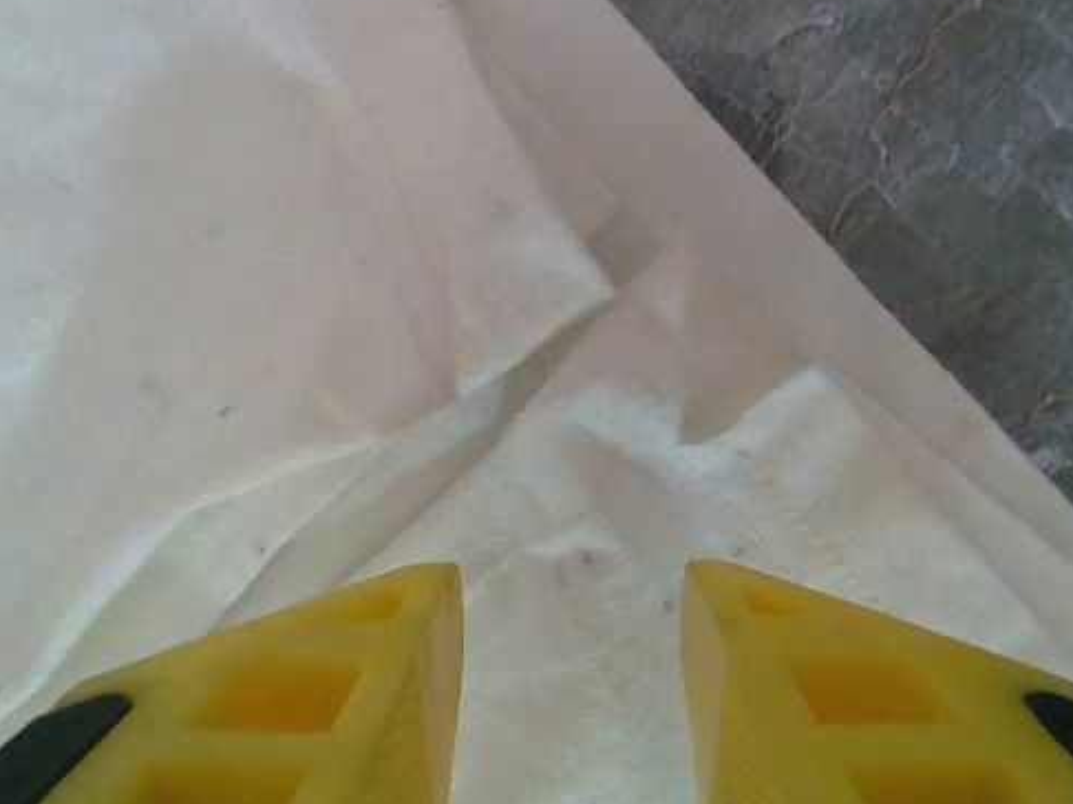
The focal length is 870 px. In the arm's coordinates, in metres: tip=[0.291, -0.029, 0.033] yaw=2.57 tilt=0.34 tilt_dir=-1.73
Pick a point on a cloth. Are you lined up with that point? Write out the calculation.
Cloth: pixel (307, 255)
Where the gripper would land: (590, 536)
Error right in the picture ~ -0.037 m
Error up in the picture ~ 0.035 m
Picture right, in the arm's axes = (cos(yaw), sin(yaw)) = (cos(2.57), sin(2.57)) = (-0.841, 0.541)
Picture up, in the arm's axes = (-sin(yaw), cos(yaw)) = (-0.541, -0.841)
Move = error right * picture right + error up * picture up = -0.037 * (-0.841, 0.541) + 0.035 * (-0.541, -0.841) = (0.012, -0.049) m
New position = tip + move = (0.291, -0.029) + (0.012, -0.049) = (0.303, -0.078) m
Distance to move = sqrt(0.012**2 + (-0.049)**2) = 0.050 m
Lined up (within 0.02 m)? 0.050 >= 0.02, so no
